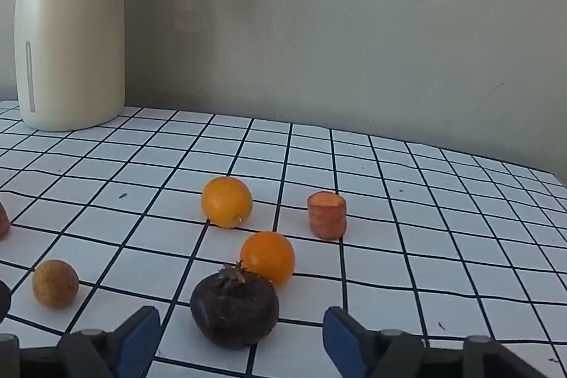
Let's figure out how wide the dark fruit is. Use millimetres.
42 mm
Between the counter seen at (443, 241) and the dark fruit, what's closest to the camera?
the dark fruit
